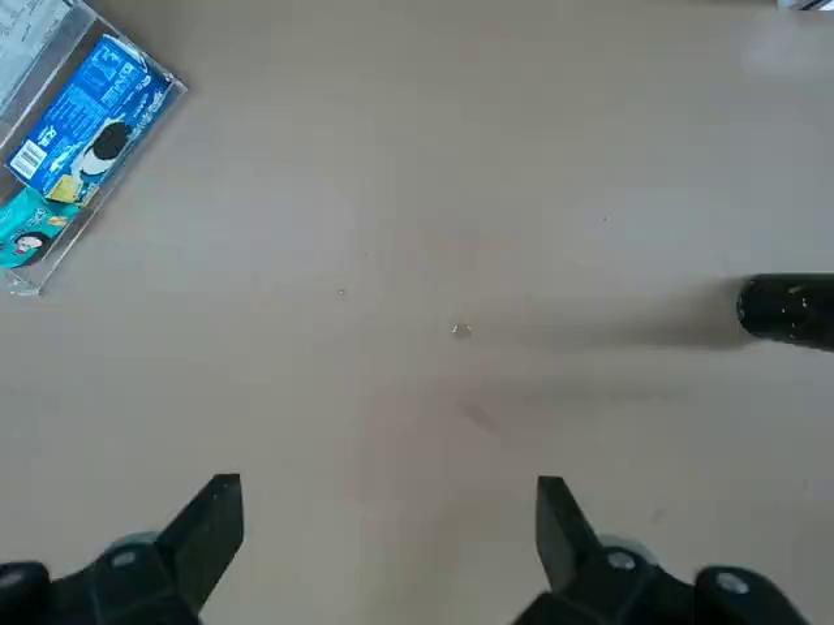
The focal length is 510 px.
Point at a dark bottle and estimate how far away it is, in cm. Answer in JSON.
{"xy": [783, 306], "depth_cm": 57.3}
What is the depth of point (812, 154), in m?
0.634
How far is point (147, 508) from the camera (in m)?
0.636
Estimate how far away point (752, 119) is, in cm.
62.6
